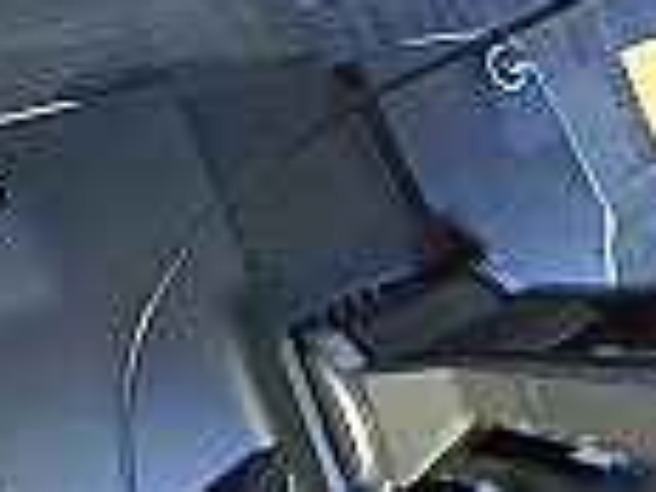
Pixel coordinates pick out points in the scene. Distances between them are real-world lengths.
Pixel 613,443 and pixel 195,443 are 0.290 meters apart.
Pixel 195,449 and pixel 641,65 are 1.264 meters apart.
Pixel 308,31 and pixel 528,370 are 0.735 meters apart.
